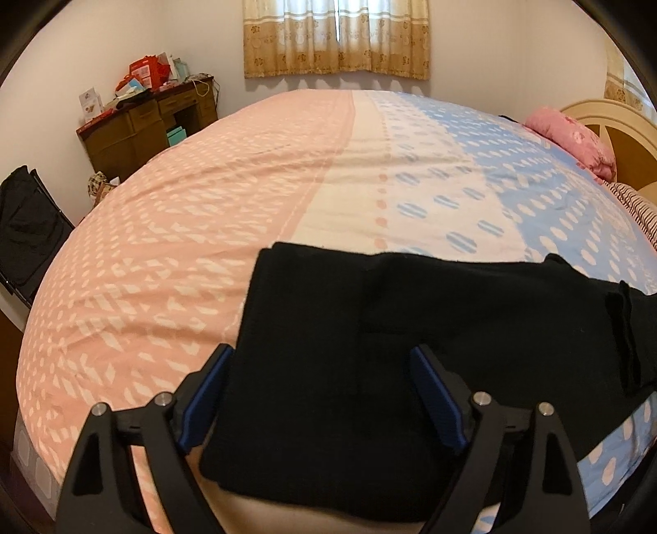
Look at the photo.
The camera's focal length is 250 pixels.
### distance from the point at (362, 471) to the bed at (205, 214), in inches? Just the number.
9

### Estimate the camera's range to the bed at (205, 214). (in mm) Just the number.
208

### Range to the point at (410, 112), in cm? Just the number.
59

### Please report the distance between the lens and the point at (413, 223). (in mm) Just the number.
208

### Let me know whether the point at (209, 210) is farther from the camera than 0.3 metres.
no

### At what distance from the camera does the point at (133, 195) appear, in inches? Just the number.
10

